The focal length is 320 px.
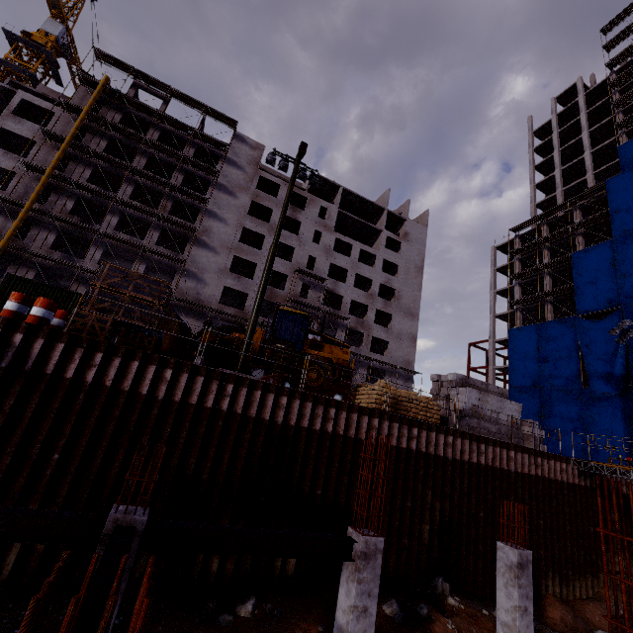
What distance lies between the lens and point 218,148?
128ft

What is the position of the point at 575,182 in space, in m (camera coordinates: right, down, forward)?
(38.13, -19.76, 46.66)

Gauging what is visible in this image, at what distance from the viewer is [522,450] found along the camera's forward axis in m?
15.9

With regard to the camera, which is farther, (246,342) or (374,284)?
(374,284)

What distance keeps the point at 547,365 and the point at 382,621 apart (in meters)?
36.7

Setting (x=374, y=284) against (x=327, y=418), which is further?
(x=374, y=284)

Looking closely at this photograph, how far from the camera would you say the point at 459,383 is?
1684cm

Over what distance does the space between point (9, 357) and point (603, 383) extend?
4278cm

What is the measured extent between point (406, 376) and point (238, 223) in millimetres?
29625

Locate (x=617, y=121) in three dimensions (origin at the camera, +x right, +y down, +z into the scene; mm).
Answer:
(41363, -26828, 43469)

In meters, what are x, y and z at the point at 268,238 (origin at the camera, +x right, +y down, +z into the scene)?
(-5.97, -9.67, 39.41)

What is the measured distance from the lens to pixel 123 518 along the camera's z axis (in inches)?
211

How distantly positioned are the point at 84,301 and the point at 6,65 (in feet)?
182

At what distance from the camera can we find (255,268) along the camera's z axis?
133 ft

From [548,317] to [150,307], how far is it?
4508 centimetres

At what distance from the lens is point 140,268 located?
107ft

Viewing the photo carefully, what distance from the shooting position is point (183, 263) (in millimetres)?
32812

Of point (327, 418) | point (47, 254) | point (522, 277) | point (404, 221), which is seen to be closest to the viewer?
point (327, 418)

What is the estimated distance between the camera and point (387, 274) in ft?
151

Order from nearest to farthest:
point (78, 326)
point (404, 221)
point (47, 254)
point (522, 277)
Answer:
point (78, 326)
point (47, 254)
point (522, 277)
point (404, 221)

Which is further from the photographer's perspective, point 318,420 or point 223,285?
point 223,285

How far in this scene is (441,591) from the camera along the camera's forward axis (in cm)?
1097

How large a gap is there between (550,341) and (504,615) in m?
36.4
